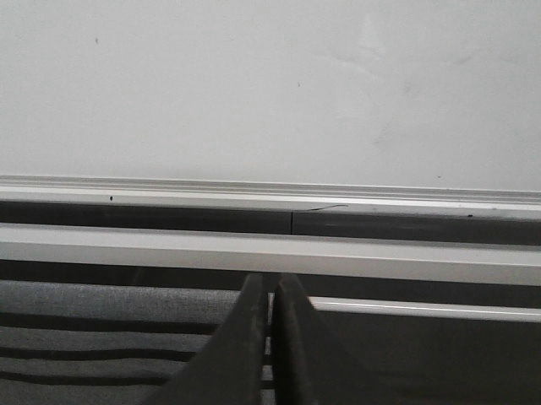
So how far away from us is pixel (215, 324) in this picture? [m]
0.31 m

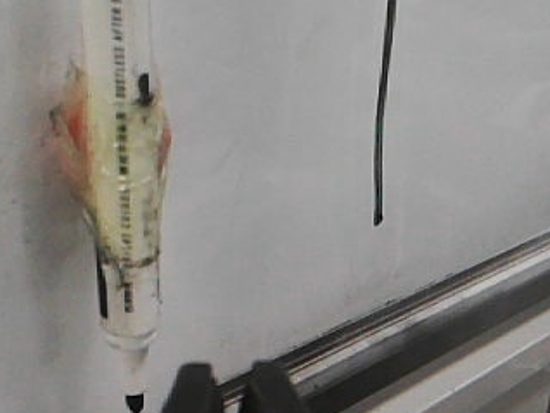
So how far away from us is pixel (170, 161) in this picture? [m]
0.22 m

